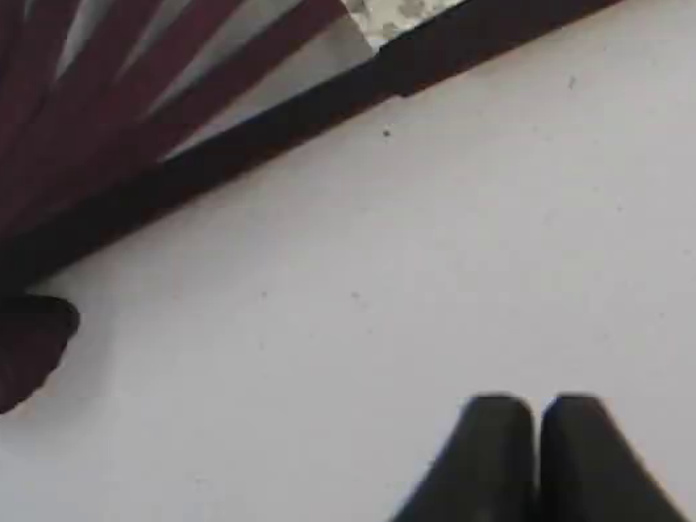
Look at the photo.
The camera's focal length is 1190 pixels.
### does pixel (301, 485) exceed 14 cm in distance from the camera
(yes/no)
yes

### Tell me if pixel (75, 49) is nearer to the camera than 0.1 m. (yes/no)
no

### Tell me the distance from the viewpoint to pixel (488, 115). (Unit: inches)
approximately 11.2 in

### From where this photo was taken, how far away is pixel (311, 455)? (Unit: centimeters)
approximately 29.0 cm

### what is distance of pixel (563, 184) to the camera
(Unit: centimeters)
approximately 28.3 cm

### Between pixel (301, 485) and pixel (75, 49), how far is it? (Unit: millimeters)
approximately 113 mm

